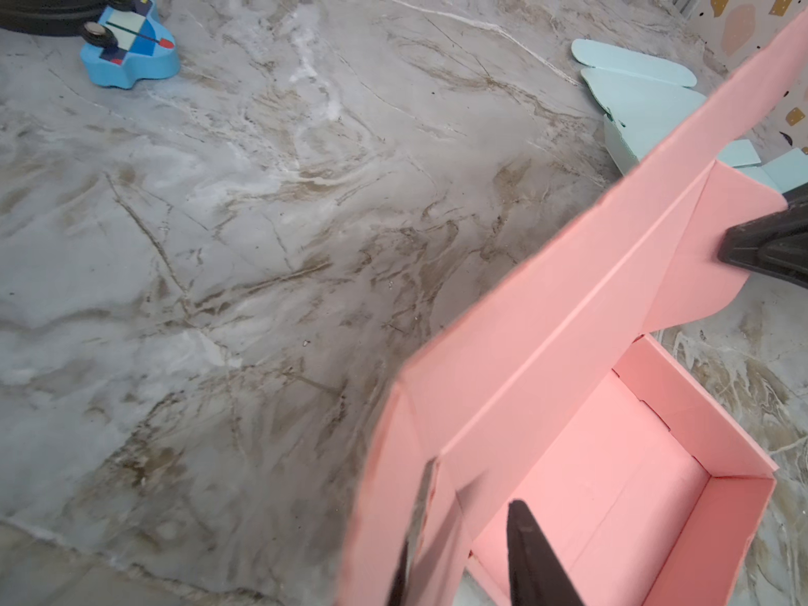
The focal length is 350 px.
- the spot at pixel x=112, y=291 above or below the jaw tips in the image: above
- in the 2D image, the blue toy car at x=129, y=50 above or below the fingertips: above
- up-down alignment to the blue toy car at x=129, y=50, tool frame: 14 centimeters up
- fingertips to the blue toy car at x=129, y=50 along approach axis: 22 centimeters
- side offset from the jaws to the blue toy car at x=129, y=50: 21 centimeters left
